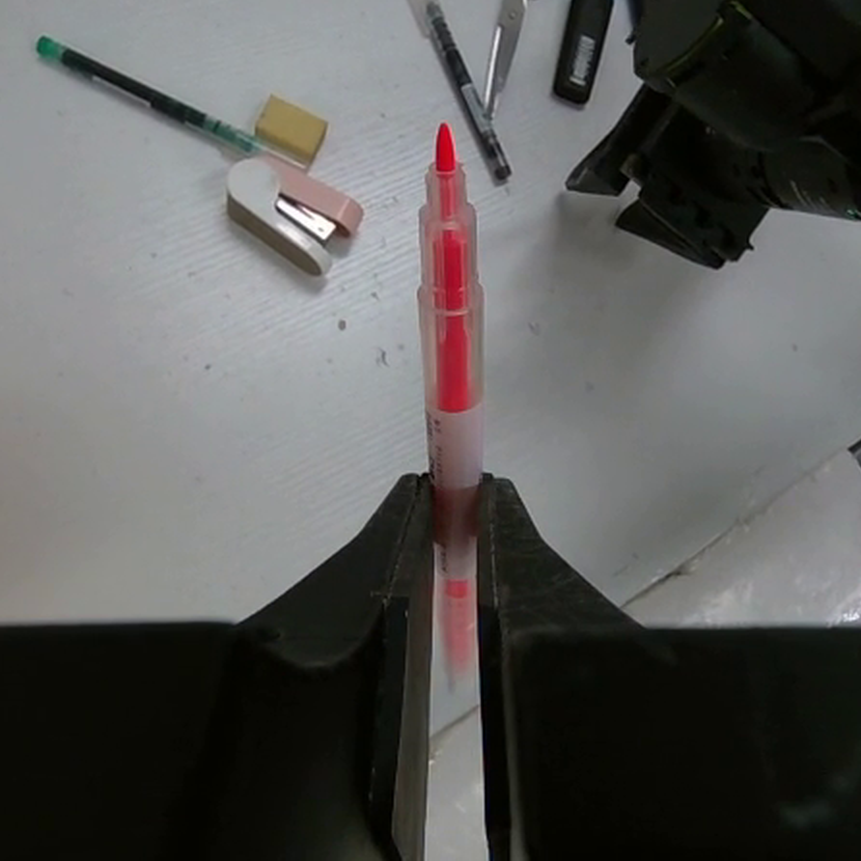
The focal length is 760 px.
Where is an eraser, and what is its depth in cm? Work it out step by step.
Location: (286, 126)
Opposite edges: (262, 116), (319, 144)
Apparent span = √((319 - 262)² + (144 - 116)²) = 64 px
Physical span ≈ 3.2 cm
Depth = focal length · physical span / apparent span = 760 · 3.2 / 64 = 38.0 cm
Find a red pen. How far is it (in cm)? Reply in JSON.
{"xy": [450, 292], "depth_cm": 10.4}
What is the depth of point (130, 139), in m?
0.380
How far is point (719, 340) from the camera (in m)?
0.467
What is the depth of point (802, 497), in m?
0.462
